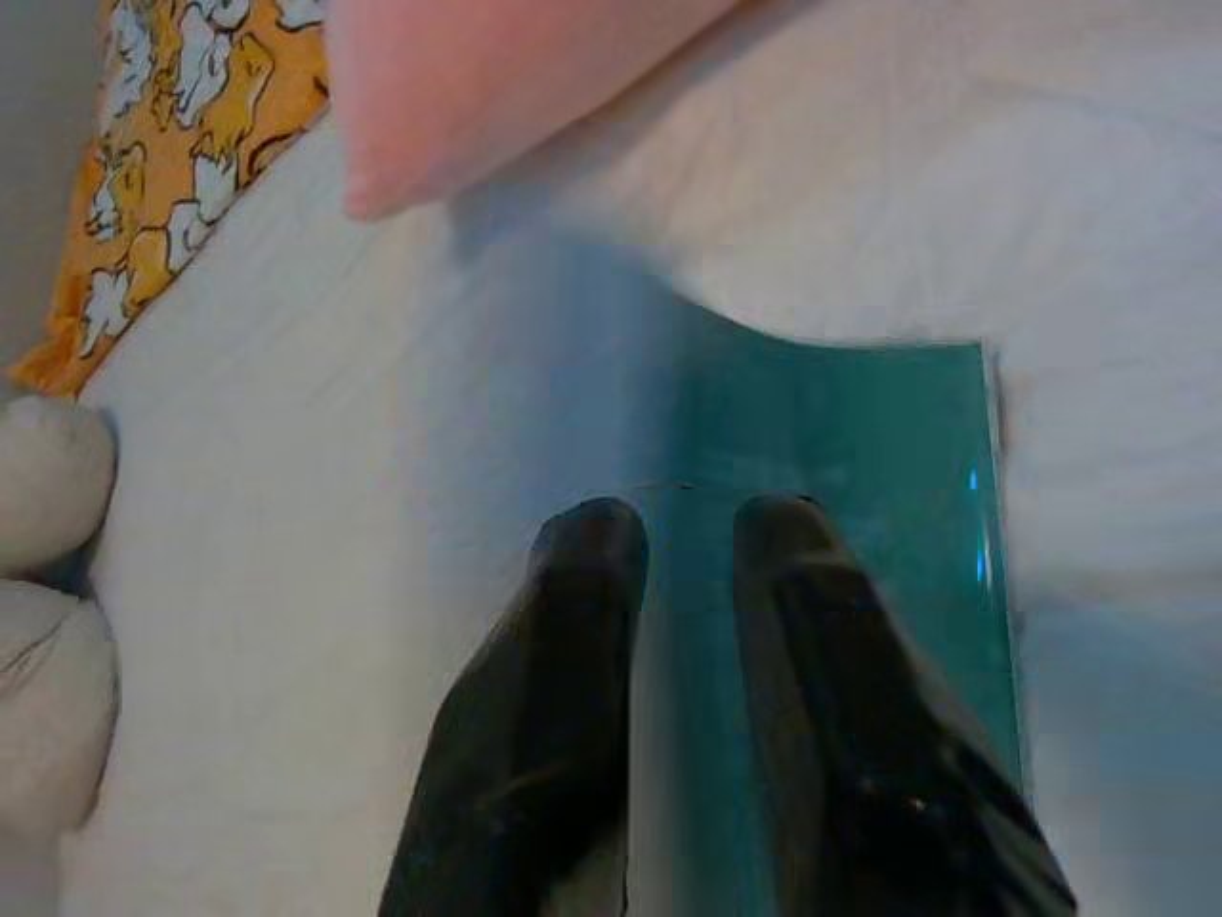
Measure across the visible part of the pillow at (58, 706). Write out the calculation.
Physical size ≈ 26.2 cm
Edge pixels: (58, 593), (58, 833)
Size in the image = 833 - 593 = 240 px
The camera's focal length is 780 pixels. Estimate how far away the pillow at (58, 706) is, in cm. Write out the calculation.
Distance = focal length * physical size / size in the image = 780 * 26.2 / 240 = 85.2 cm
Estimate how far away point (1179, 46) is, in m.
0.251
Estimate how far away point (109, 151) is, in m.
1.105
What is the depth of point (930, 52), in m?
0.299
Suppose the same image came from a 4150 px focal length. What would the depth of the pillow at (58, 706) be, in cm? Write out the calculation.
Distance = focal length * physical size / size in the image = 4150 * 26.2 / 240 = 453.0 cm
